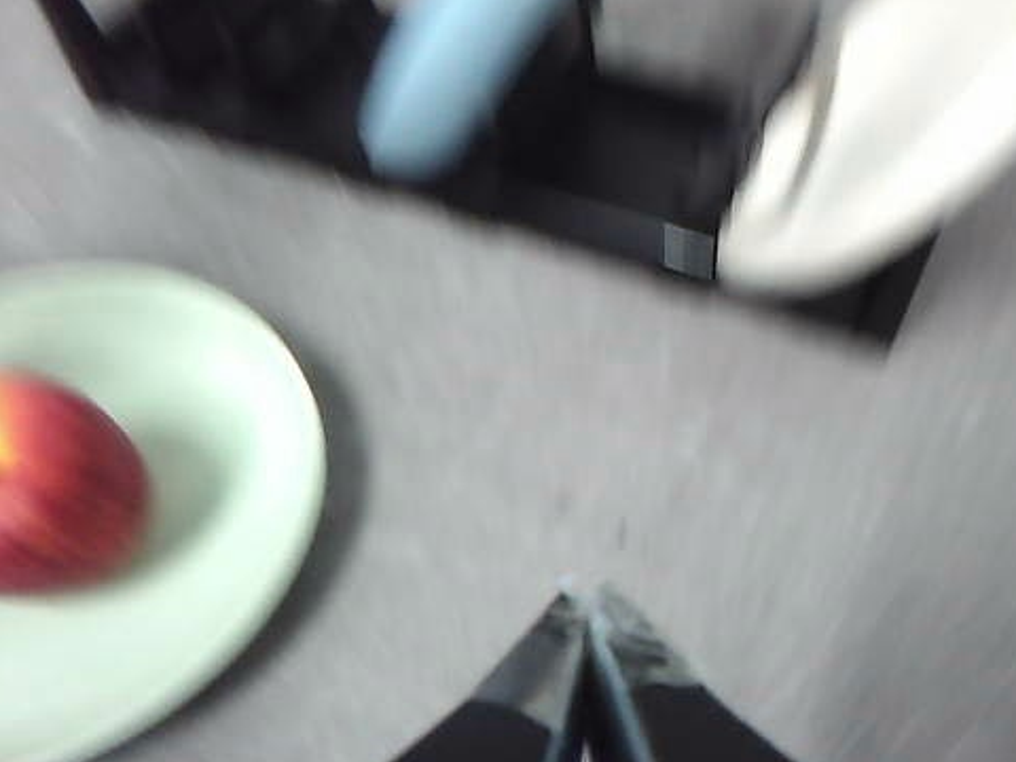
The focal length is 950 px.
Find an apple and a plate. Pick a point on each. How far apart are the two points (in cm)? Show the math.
Apple: pixel (24, 485), depth ≈ 28.2 cm
Plate: pixel (17, 686), depth ≈ 31.0 cm
Difference in the image plane ≈ 6.9 cm
Depth difference = 31.0 - 28.2 = 2.8 cm
Total distance = √(difference in the image plane² + depth difference²) = √(6.9² + 2.8²) = 7.4 cm
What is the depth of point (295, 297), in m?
0.406
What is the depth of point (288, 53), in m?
0.450
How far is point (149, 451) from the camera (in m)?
0.361
